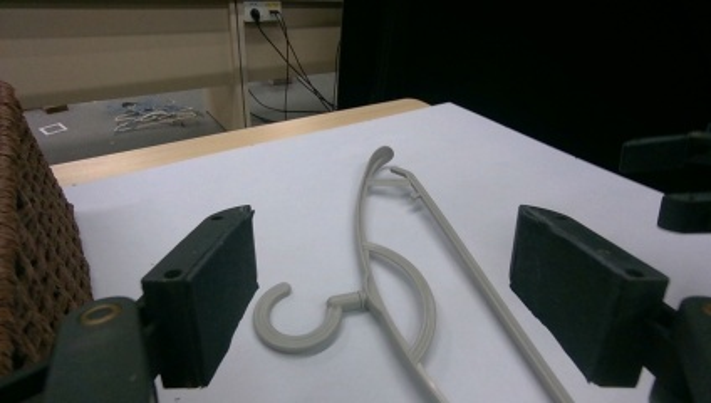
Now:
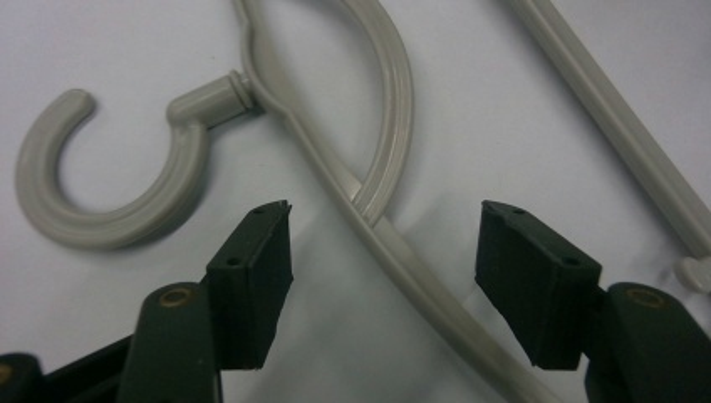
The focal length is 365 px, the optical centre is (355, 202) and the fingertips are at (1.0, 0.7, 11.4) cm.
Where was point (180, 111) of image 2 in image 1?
[334, 301]
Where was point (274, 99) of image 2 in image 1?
[376, 305]
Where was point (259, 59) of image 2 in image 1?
[370, 287]
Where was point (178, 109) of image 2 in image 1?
[333, 300]
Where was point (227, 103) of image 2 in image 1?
[354, 302]
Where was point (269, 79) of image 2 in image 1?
[374, 296]
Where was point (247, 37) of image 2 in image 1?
[367, 278]
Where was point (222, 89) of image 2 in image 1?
[354, 296]
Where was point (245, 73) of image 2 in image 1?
[365, 291]
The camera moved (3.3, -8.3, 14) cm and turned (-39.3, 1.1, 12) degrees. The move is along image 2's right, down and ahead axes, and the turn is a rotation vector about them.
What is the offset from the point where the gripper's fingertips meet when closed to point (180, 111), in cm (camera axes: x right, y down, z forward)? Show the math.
Same point in image 1: (334, 301)
Lens distortion: small
Corrected for the turn = (334, 301) rotated by (39.3, -1.1, -12) degrees = (319, 44)
Parallax in x = 319 - 180 = 139 px
Pixels from centre = 319 - 355 = -36 px
Depth = (focal length * move right - pixels from centre * move ahead) / parallax = (365 * 3.3 - (-36) * 14) / 139 = (1204.5 - (-504)) / 139 = 1708.5 / 139 = 12.3 cm
Right of the camera = (x - centre x) * depth / focal length = (180 - 355) * 12.3 / 365 = -5.9 cm
Down from the camera = (y - centre y) * depth / focal length = (111 - 202) * 12.3 / 365 = -3.1 cm
From the fingertips = (right, down, depth) - fingertips = (-5.9, -3.1, 12.3) - (1.0, 0.7, 11.4) = (-6.9, -3.8, 0.9) cm
Between the fingers? no
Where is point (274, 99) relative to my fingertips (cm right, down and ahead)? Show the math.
Same point in image 1: (376, 305)
Lens distortion: small
Corrected for the turn = (376, 305) rotated by (39.3, -1.1, -12) degrees = (364, 38)
Parallax in x = 364 - 274 = 90 px
Pixels from centre = 364 - 355 = 9 px
Depth = (focal length * move right - pixels from centre * move ahead) / parallax = (365 * 3.3 - 9 * 14) / 90 = (1204.5 - 126) / 90 = 1078.5 / 90 = 12.0 cm
Right of the camera = (x - centre x) * depth / focal length = (274 - 355) * 12.0 / 365 = -2.7 cm
Down from the camera = (y - centre y) * depth / focal length = (99 - 202) * 12.0 / 365 = -3.4 cm
From the fingertips = (right, down, depth) - fingertips = (-2.7, -3.4, 12.0) - (1.0, 0.7, 11.4) = (-3.7, -4.1, 0.6) cm
Between the fingers? no
